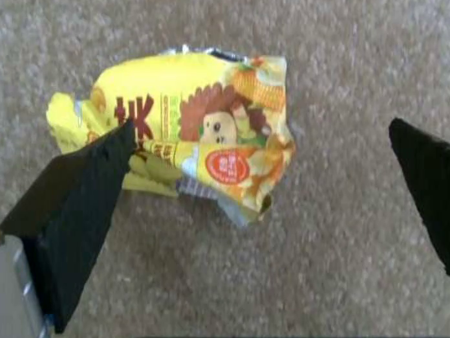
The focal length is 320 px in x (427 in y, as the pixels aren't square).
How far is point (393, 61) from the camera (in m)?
0.182
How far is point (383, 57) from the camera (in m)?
0.182
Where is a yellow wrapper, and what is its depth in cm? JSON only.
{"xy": [206, 109], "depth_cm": 13.0}
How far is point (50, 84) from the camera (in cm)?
16.0
